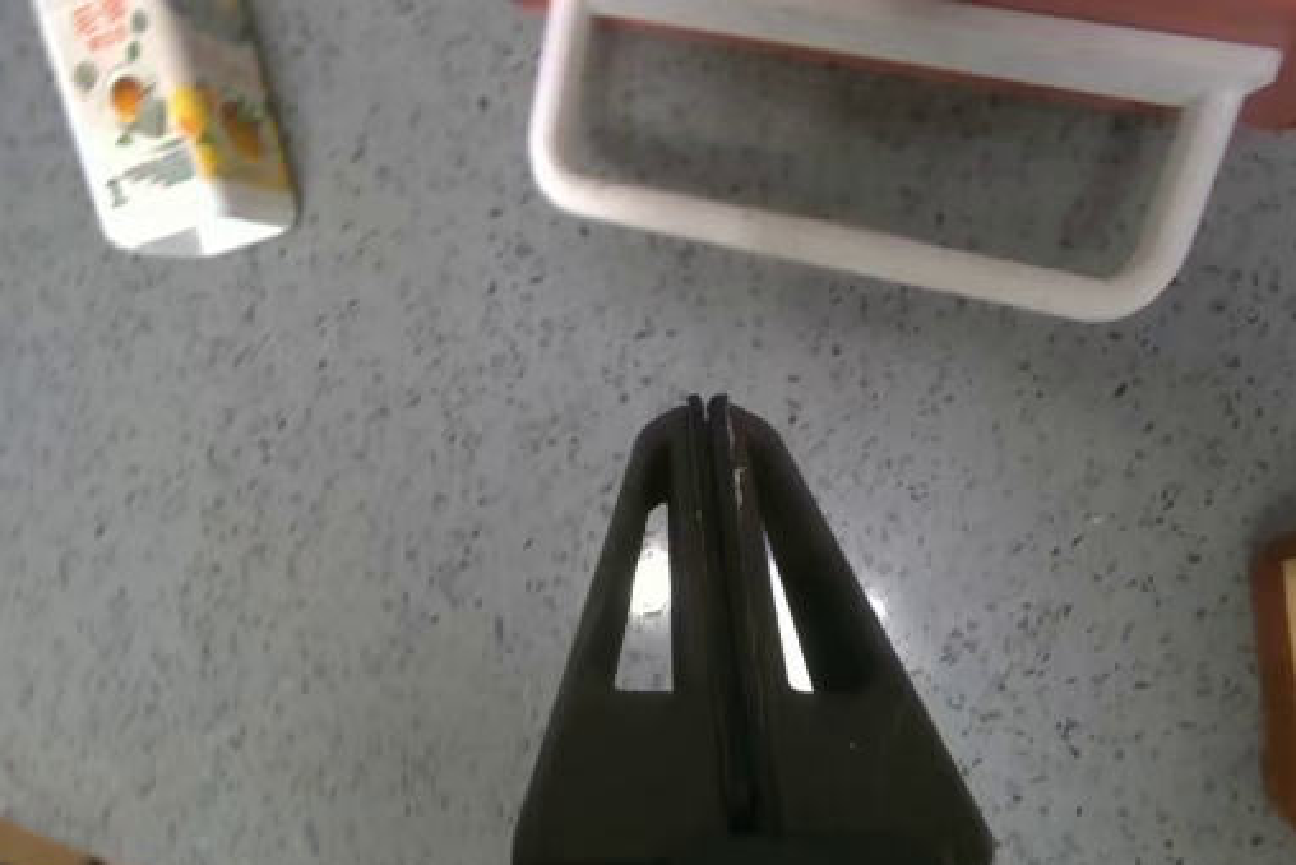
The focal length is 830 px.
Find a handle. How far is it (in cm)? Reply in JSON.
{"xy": [1192, 75], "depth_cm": 16.1}
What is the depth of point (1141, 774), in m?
0.238
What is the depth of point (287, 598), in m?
0.290
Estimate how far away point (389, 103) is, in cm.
25.1
